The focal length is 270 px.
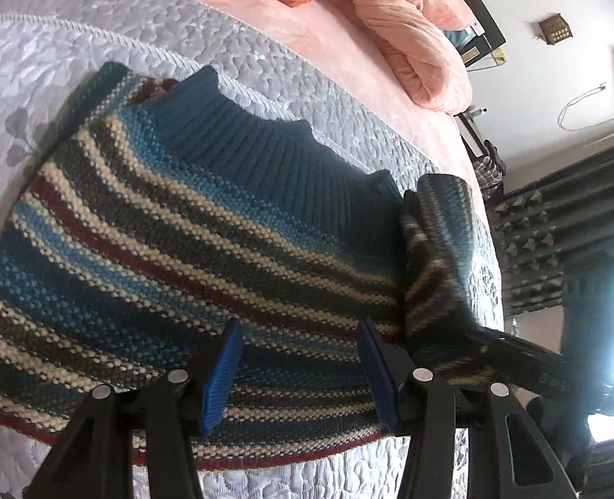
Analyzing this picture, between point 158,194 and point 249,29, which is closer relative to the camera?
point 158,194

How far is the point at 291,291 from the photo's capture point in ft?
0.59

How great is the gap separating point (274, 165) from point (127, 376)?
0.570 ft

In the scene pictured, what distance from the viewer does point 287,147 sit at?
0.23m

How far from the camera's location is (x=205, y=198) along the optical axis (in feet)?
0.51

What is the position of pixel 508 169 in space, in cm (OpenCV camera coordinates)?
(200.4, -79.2, 207.6)

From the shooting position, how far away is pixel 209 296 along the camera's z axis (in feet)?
0.47

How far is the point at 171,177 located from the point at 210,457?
0.17 m

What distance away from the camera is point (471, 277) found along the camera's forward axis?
1.677 feet

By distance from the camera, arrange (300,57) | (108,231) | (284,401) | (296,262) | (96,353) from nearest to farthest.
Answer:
(96,353)
(108,231)
(284,401)
(296,262)
(300,57)

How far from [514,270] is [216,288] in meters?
2.58

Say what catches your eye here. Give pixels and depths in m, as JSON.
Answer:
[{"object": "pillows", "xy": [409, 35], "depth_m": 0.483}, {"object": "sweater", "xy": [193, 261], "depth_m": 0.143}]

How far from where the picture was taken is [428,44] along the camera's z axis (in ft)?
1.57

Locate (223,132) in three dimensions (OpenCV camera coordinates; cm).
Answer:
(-6.1, -8.6, 18.0)

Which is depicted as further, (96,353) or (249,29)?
(249,29)

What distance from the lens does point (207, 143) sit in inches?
6.59

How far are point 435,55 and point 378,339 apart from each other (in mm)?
695

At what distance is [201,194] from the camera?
6.11 inches
